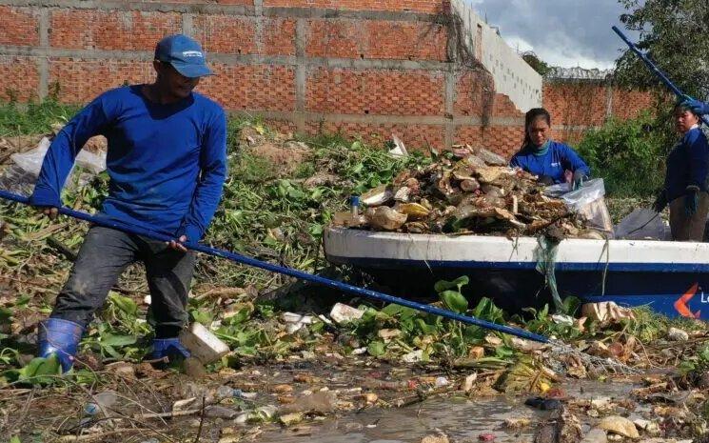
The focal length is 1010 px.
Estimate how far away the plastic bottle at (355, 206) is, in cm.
728.7
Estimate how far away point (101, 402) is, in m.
4.750
